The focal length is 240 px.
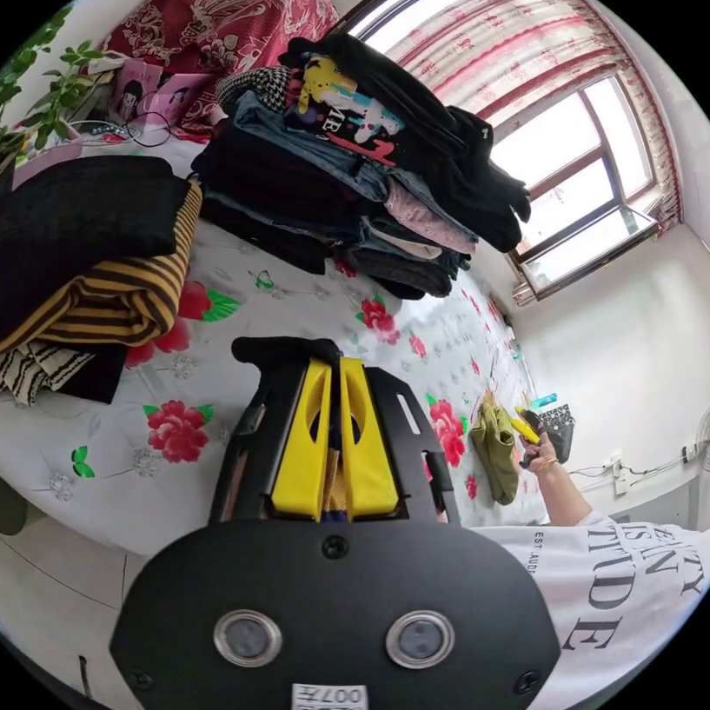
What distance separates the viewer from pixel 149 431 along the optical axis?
219 millimetres

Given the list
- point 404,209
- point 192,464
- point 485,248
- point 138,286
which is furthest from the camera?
point 485,248

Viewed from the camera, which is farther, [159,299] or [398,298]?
[398,298]

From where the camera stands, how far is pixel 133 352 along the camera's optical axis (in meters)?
0.236

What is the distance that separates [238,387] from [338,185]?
40.2 cm

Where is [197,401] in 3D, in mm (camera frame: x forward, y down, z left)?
(278, 62, 208)

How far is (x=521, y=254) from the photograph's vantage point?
2.001 meters

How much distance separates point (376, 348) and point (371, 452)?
20.31 inches

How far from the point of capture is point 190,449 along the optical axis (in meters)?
0.246

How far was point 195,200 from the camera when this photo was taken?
26.5 cm

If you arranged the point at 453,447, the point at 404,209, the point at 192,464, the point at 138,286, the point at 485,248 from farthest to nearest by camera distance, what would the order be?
the point at 485,248, the point at 453,447, the point at 404,209, the point at 192,464, the point at 138,286

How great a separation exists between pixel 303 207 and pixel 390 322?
0.384 metres

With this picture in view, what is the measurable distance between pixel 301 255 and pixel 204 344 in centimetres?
30.1

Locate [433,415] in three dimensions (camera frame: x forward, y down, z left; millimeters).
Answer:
(637, 164, -215)

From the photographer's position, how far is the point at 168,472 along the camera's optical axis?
0.213m

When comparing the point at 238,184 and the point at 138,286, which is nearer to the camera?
the point at 138,286

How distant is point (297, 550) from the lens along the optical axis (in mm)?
44

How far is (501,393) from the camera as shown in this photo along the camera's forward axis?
120.6cm

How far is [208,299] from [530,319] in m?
2.720

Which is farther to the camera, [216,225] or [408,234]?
[408,234]

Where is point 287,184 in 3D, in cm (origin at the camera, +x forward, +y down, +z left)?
(36.3, -30.5, 11.7)

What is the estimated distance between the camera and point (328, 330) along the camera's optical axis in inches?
19.60

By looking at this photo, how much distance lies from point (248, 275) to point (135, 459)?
13.96 inches
